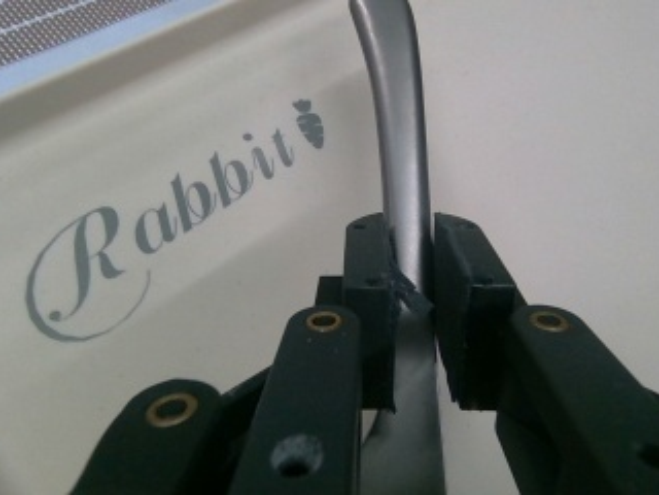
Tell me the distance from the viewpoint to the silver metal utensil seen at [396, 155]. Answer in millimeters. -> 95 mm
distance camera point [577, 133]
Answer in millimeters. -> 172 mm
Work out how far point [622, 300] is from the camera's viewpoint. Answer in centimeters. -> 14.6 cm
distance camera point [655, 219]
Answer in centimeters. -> 16.1 cm
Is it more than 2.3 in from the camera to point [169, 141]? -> yes
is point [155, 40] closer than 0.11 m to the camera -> no
